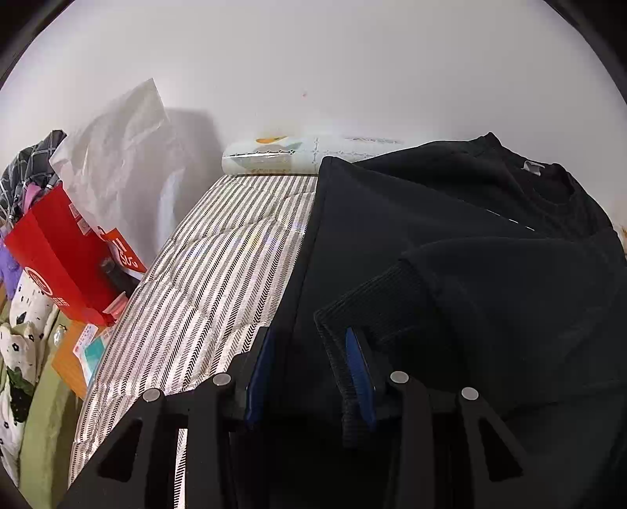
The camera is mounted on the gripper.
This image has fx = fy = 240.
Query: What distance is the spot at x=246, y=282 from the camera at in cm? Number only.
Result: 16.5
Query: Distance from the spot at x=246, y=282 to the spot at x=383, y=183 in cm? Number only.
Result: 14.0
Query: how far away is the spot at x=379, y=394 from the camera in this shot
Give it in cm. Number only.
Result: 7.5
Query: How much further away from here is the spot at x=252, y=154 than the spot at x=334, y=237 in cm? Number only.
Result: 9.2
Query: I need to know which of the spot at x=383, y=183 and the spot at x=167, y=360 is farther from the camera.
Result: spot at x=383, y=183
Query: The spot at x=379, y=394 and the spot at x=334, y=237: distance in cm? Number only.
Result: 11.1
